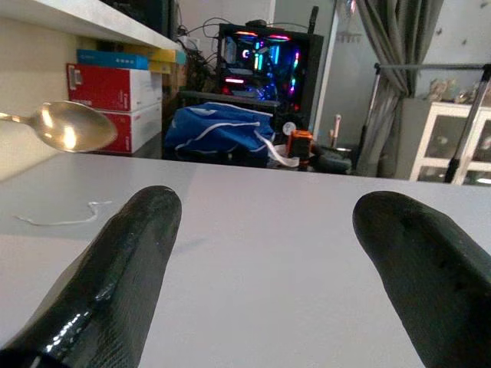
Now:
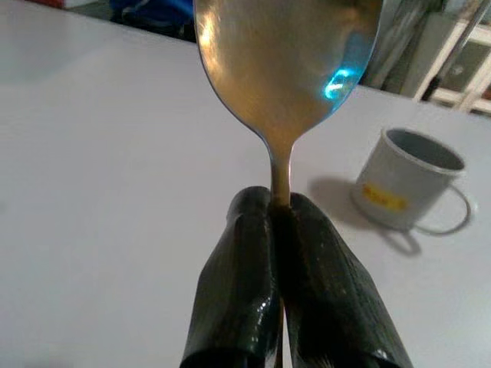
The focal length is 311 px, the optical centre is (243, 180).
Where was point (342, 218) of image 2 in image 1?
out of view
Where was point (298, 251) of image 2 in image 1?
on the gripper
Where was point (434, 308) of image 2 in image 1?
out of view
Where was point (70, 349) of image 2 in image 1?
out of view
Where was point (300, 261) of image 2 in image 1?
on the gripper
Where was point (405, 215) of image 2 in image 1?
out of view
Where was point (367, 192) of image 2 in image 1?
out of view
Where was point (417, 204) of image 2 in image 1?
out of view
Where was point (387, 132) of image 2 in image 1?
out of view
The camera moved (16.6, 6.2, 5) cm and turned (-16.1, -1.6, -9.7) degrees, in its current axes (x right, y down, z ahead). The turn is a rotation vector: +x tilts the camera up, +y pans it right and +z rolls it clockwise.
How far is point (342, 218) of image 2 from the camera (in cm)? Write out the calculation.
Same point in image 1: out of view, so can't triangulate
Depth by eye ≈ 30.6 cm
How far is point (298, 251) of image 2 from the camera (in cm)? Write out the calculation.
Same point in image 1: it moves with the camera, so can't triangulate
Depth by eye ≈ 6.9 cm
